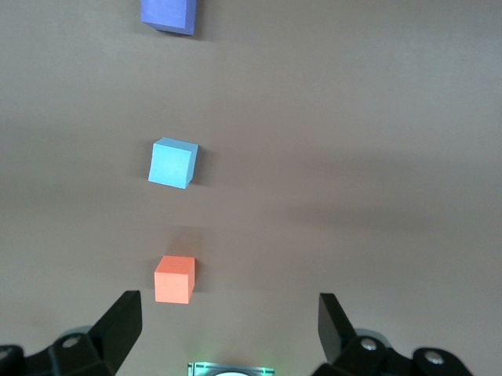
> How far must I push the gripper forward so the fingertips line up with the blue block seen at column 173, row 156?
The blue block seen at column 173, row 156 is 12.3 inches ahead.
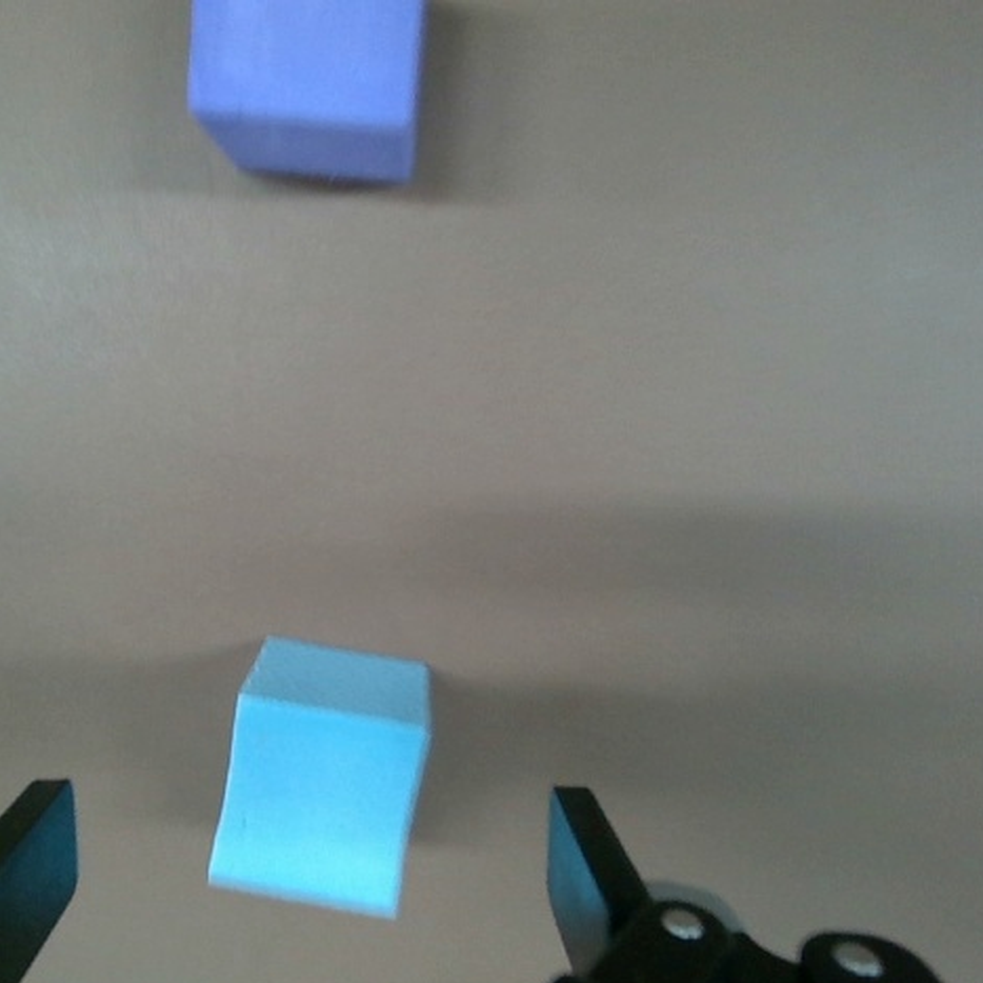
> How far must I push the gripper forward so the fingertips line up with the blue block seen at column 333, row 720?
The blue block seen at column 333, row 720 is 3.1 inches ahead.
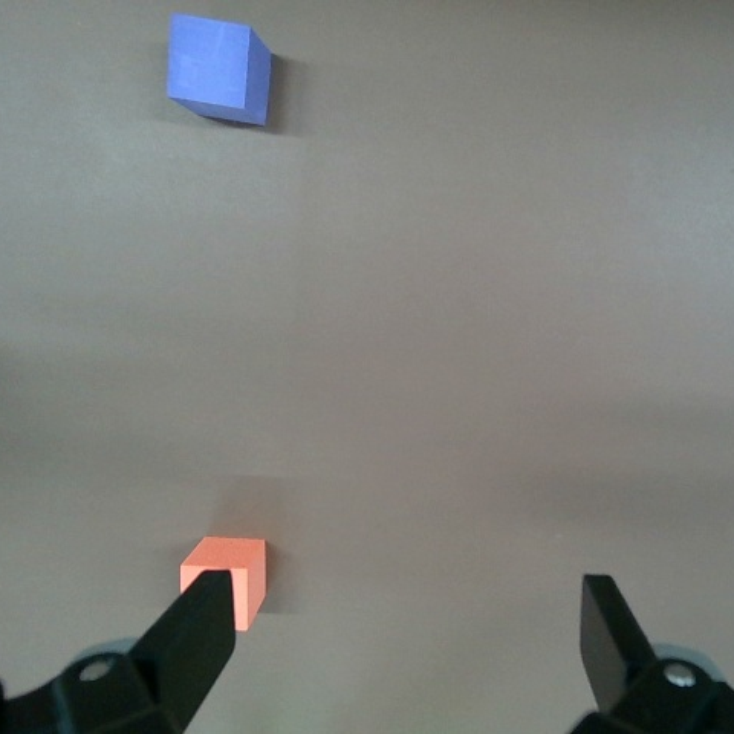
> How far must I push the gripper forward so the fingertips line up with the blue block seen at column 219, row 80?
The blue block seen at column 219, row 80 is 12.7 inches ahead.
